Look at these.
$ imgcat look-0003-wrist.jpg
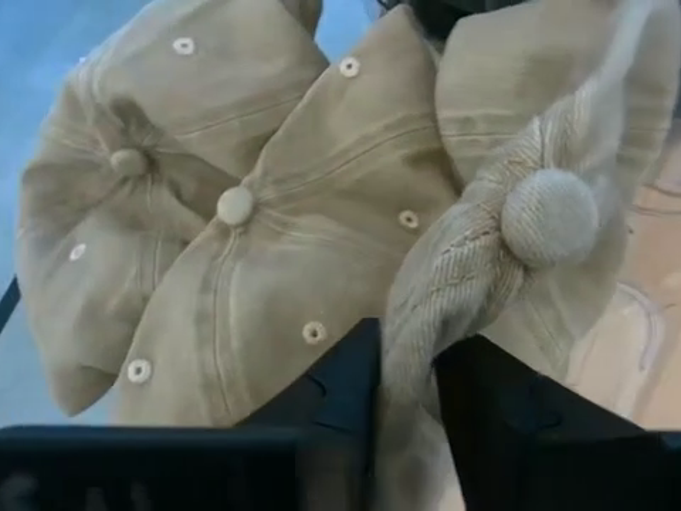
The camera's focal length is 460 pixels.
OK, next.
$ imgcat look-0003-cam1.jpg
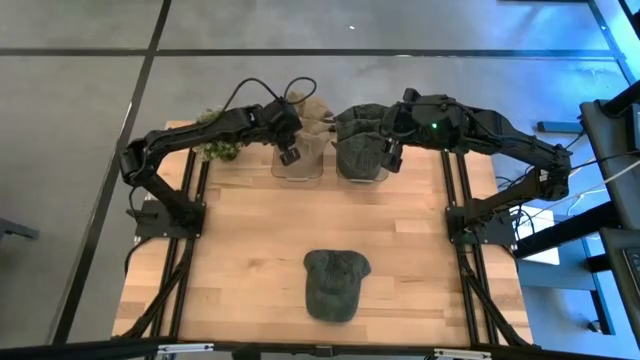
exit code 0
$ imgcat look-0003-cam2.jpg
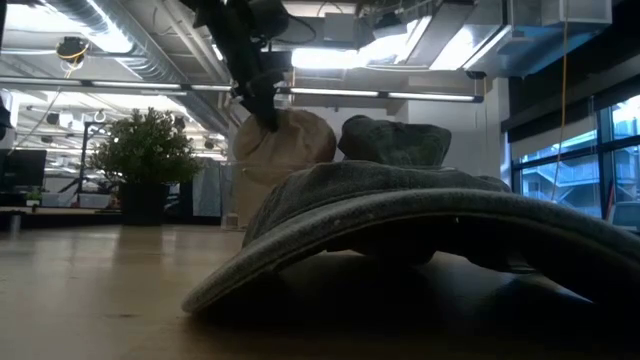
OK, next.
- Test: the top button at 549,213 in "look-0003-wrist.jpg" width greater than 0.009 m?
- Yes.
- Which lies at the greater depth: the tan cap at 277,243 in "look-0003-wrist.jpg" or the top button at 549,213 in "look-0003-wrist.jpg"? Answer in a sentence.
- As for the tan cap at 277,243 in "look-0003-wrist.jpg" and the top button at 549,213 in "look-0003-wrist.jpg", the farther away is the tan cap.
